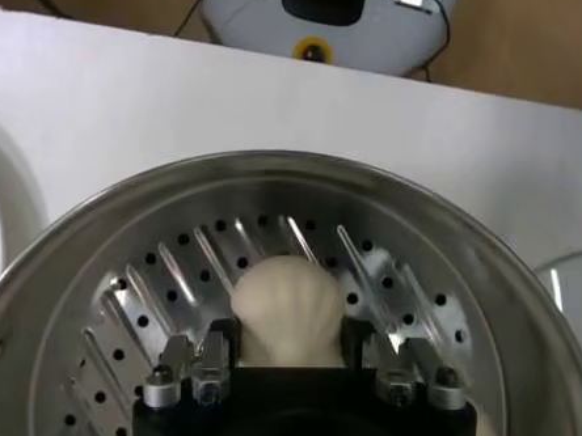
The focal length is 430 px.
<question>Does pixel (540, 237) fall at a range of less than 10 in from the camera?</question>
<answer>no</answer>
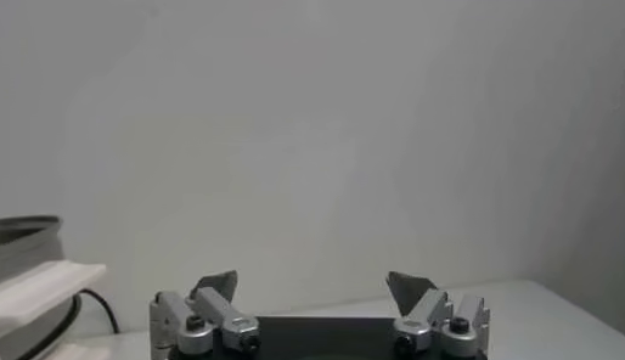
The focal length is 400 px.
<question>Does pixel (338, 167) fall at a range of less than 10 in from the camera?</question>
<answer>no</answer>
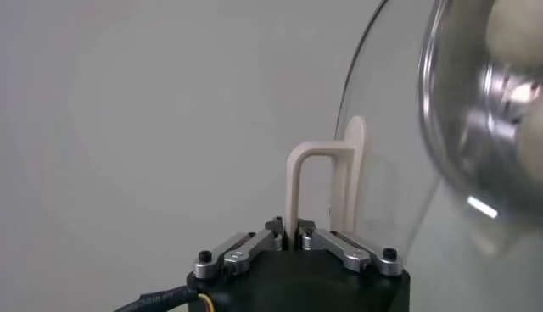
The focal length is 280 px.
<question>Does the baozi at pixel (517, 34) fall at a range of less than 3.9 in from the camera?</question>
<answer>no</answer>
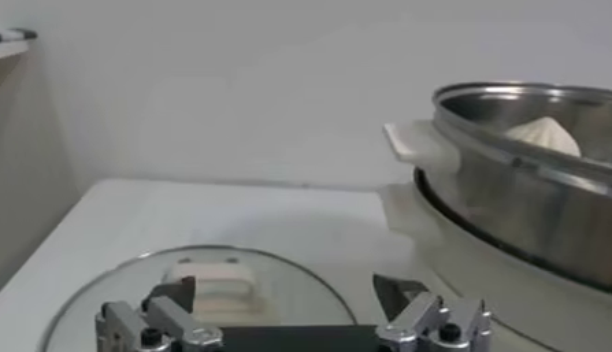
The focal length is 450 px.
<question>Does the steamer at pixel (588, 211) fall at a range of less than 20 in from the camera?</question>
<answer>yes</answer>
